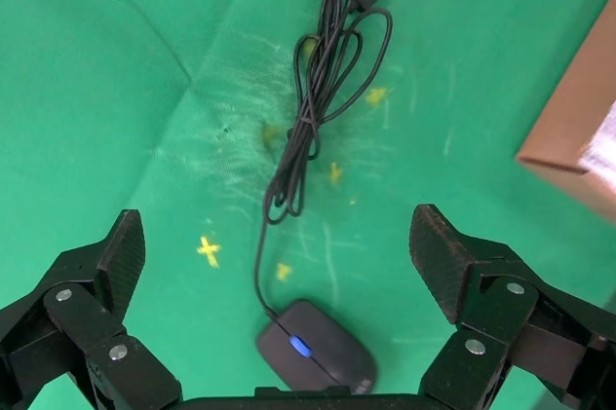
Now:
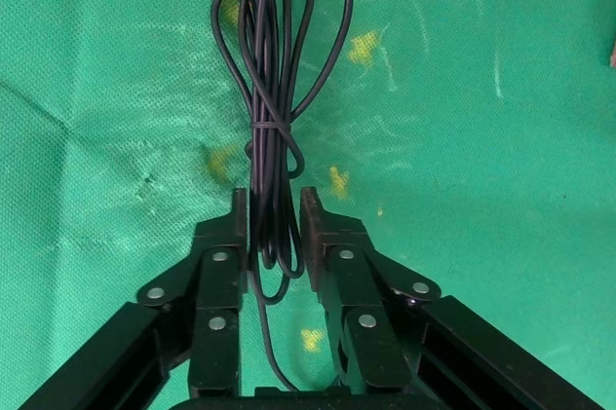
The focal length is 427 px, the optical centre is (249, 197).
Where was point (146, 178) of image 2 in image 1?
[225, 129]
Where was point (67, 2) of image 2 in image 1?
[220, 9]
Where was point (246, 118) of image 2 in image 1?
[294, 113]
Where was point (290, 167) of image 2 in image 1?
[311, 152]
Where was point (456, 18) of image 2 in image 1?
[434, 98]
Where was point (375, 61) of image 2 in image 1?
[380, 107]
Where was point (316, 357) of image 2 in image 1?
[282, 286]
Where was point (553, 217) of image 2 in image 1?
hidden
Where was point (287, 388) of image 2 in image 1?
[257, 299]
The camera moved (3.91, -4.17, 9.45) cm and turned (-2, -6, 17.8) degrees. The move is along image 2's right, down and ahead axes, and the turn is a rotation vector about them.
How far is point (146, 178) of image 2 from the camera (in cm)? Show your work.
Match in image 1: (225, 129)
Lens distortion: small
Without the rotation = (225, 129) rotated by (2, 6, -17.8) degrees = (247, 118)
Parallax in x = 247 - 146 = 101 px
Pixels from centre = 247 - 249 = -2 px
Depth = (focal length * move right - pixels from centre * move ahead) / parallax = (427 * 3.91 - (-2) * 9.45) / 101 = (1669.57 - (-18.9)) / 101 = 1688.47 / 101 = 16.7 cm
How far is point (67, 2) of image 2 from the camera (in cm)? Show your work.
Match in image 1: (220, 9)
Lens distortion: small
Without the rotation = (220, 9) rotated by (2, 6, -17.8) degrees = (205, 4)
Parallax in x = 205 - 67 = 138 px
Pixels from centre = 205 - 249 = -44 px
Depth = (focal length * move right - pixels from centre * move ahead) / parallax = (427 * 3.91 - (-44) * 9.45) / 138 = (1669.57 - (-415.8)) / 138 = 2085.37 / 138 = 15.1 cm
